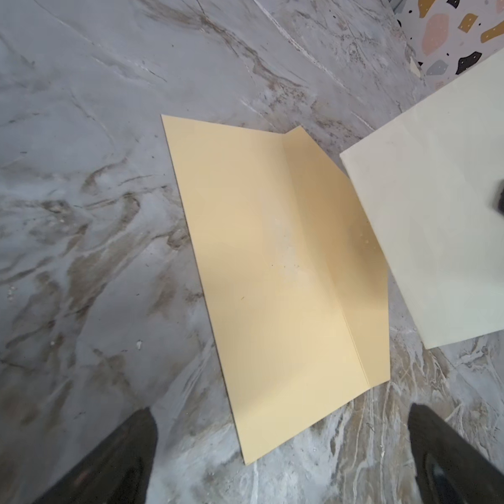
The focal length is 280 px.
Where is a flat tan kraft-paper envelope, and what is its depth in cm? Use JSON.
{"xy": [269, 270], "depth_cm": 20.7}
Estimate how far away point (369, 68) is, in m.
0.414
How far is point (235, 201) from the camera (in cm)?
21.1
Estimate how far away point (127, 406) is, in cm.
13.9
